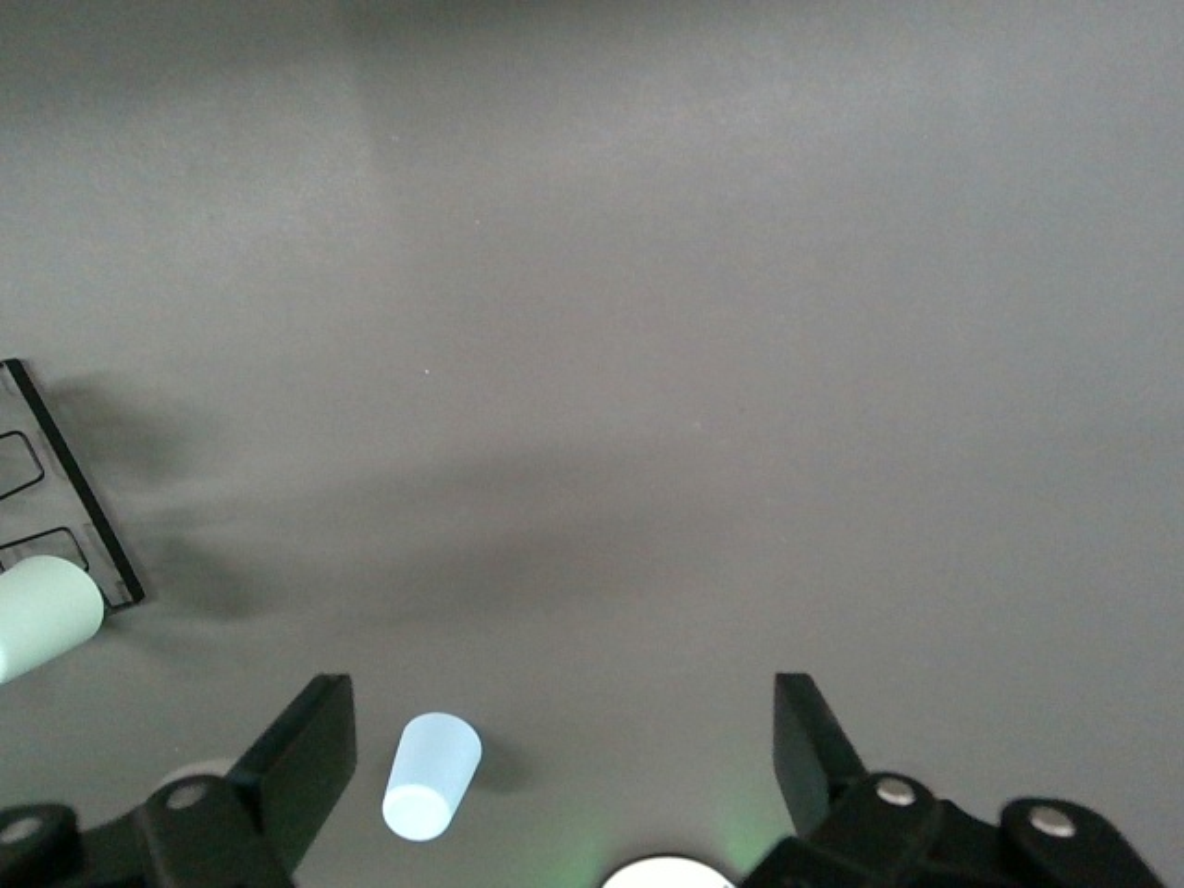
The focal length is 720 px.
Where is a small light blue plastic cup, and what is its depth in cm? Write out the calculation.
Location: (431, 777)
Edge pixels: (392, 762), (467, 793)
Size in the image = sqrt((467 - 392)^2 + (793 - 762)^2) = 81 px
True size ≈ 7.0 cm
Depth = focal length * true size / size in the image = 720 * 7.0 / 81 = 62.2 cm
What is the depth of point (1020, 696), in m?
0.634
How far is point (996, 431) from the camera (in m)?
0.565
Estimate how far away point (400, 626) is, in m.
0.635
